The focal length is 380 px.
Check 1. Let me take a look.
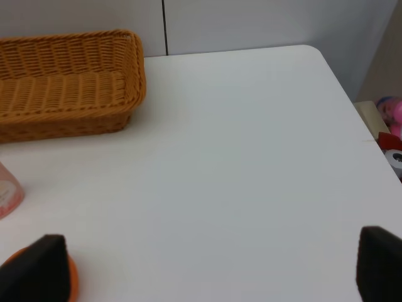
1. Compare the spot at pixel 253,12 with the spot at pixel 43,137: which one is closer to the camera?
spot at pixel 43,137
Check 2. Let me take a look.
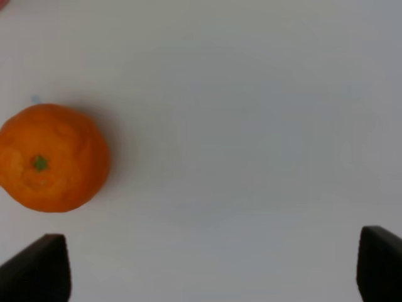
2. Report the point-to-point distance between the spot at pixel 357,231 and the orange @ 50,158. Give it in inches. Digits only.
9.3
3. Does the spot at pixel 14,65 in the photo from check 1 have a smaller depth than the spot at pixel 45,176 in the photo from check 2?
No.
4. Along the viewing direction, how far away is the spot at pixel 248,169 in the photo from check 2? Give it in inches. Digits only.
11.9
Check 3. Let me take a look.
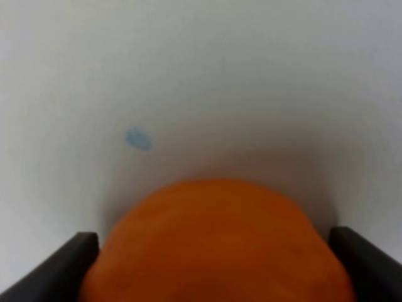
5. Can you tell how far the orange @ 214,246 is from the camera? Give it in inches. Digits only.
3.5
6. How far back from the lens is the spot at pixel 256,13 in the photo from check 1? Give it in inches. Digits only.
25.3
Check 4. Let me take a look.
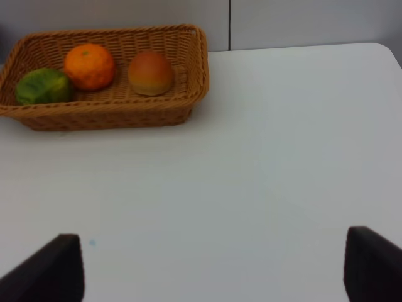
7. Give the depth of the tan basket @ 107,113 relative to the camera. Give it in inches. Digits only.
20.1
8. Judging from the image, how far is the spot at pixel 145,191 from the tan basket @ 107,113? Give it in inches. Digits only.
4.8
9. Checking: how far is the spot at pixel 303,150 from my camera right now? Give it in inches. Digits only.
19.8
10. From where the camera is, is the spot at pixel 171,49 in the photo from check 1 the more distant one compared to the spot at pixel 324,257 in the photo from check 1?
Yes.
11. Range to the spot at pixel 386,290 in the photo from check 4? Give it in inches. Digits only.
4.0
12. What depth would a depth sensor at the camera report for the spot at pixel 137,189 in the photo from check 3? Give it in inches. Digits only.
5.2
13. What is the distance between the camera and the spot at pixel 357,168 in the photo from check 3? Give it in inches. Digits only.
4.9
